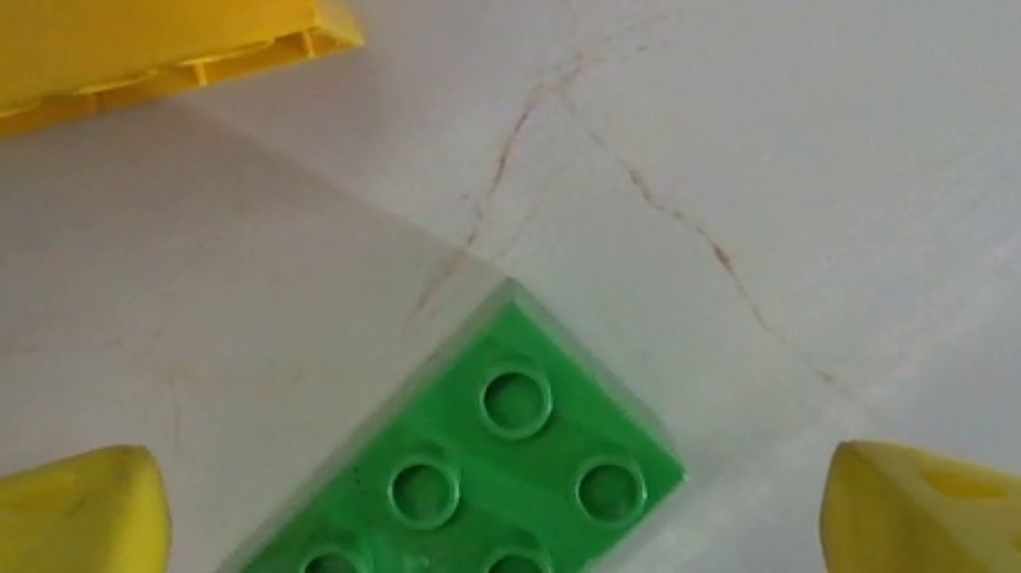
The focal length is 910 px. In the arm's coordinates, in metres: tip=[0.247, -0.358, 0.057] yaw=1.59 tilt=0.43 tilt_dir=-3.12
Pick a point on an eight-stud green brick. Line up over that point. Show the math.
Eight-stud green brick: at (519, 464)
Going straight down, the gripper lands at: (493, 435)
Gap right in the image: about 0.004 m
Gap up in the image: about -0.003 m
Image right, in the arm's axes = (cos(yaw), sin(yaw)) = (cos(1.59), sin(1.59)) = (-0.019, 1.000)
Image up, in the arm's axes = (-sin(yaw), cos(yaw)) = (-1.000, -0.019)
Move = gap right * image right + gap up * image up = 0.004 * (-0.019, 1.000) + (-0.003) * (-1.000, -0.019) = (0.003, 0.004) m
Goal = tip + move = (0.247, -0.358) + (0.003, 0.004) = (0.250, -0.354) m
Length of the move = sqrt(0.003^2 + 0.004^2) = 0.005 m
Already lined up (within 0.02 m)? 0.005 < 0.02, so yes
